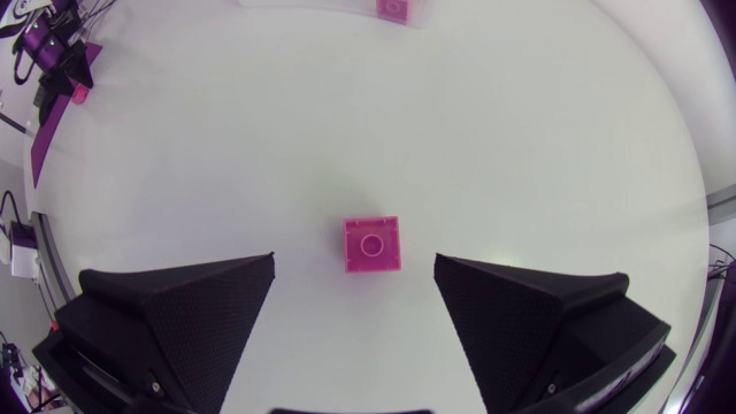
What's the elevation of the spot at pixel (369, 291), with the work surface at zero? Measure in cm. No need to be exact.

0

